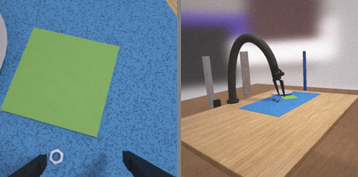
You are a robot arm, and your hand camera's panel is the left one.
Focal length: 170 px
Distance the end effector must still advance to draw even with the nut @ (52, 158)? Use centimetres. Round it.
3 cm
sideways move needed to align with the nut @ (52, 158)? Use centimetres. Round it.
3 cm left
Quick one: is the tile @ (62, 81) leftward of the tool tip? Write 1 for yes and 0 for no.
1
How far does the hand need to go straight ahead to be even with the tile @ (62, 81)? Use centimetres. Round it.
5 cm
